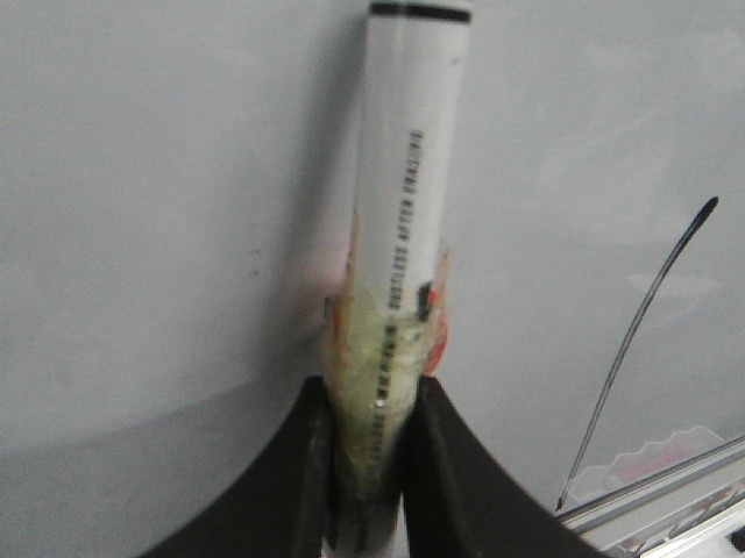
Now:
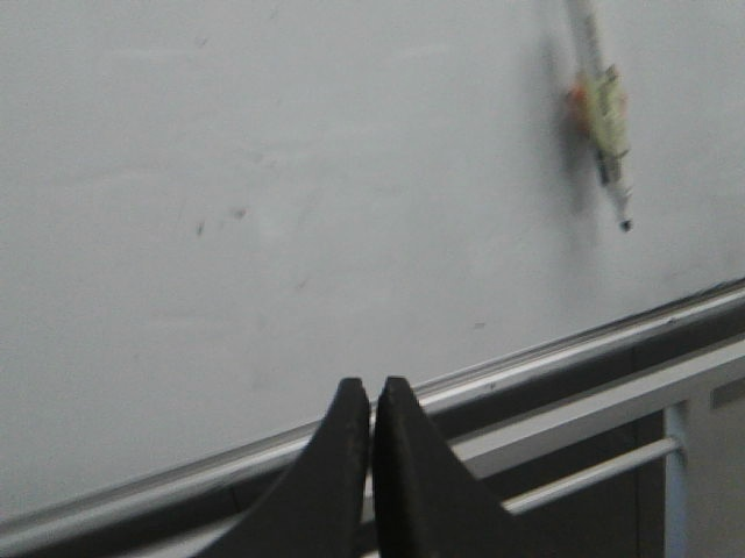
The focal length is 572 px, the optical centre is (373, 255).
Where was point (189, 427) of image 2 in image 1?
out of view
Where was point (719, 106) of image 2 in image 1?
[549, 344]
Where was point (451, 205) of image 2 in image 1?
out of view
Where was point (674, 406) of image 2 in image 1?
out of view
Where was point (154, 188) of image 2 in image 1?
out of view
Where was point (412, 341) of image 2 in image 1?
out of view
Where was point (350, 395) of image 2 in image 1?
on the gripper
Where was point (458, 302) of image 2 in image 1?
out of view
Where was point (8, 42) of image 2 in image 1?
out of view
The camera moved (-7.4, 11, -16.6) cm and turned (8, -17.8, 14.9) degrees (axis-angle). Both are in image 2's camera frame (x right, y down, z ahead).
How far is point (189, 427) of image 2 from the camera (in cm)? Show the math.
Same point in image 1: out of view, so can't triangulate
Depth by eye ~ 27.1 cm
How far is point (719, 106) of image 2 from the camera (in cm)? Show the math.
Same point in image 1: (549, 344)
Lens distortion: small
Corrected for the turn = (549, 344) rotated by (-8, 17.8, -14.9) degrees = (813, 366)
Parallax in y = 366 - 106 = 260 px
Pixels from centre = 366 - 255 = 111 px
Depth = (focal length * move down - pixels from centre * move ahead) / parallax = (572 * 11 - 111 * (-16.6)) / 260 = (6292 - (-1842.6)) / 260 = 8134.6 / 260 = 31.3 cm
